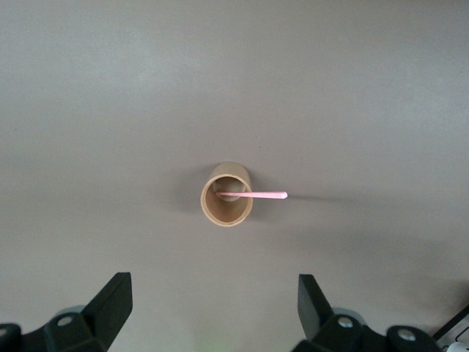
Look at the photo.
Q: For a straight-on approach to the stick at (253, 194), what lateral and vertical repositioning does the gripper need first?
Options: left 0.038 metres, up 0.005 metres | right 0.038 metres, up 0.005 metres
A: right 0.038 metres, up 0.005 metres
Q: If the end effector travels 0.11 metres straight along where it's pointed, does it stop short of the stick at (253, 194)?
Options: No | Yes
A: Yes
